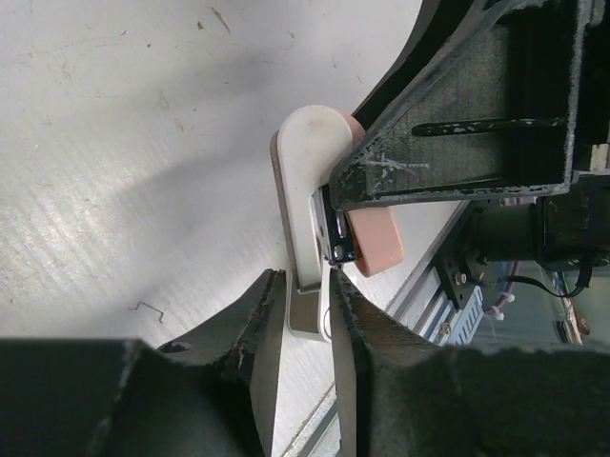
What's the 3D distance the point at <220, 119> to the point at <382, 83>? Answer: About 9.8 cm.
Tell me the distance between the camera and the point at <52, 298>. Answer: About 14.7 cm.
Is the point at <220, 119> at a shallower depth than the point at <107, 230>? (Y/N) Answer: N.
